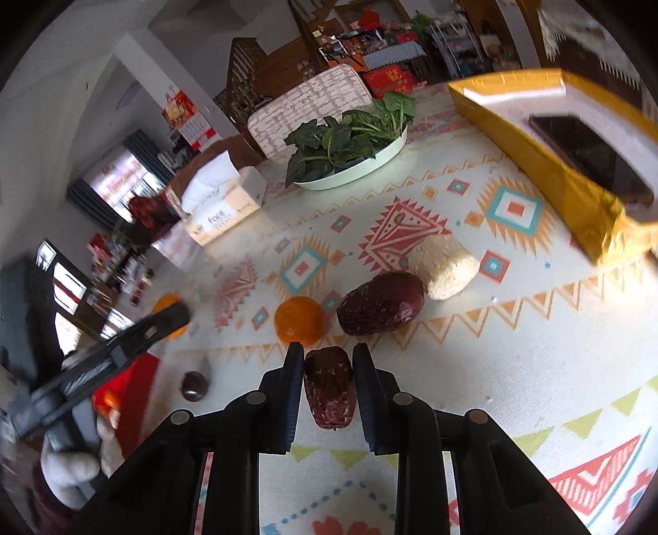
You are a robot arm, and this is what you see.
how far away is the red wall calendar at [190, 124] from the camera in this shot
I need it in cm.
195.2cm
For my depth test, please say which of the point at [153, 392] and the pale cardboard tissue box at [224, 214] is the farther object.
the pale cardboard tissue box at [224, 214]
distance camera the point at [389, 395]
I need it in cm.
8.1cm
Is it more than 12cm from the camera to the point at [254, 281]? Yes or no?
yes
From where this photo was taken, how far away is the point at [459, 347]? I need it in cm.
11.5cm
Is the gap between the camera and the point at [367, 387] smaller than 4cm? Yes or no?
no
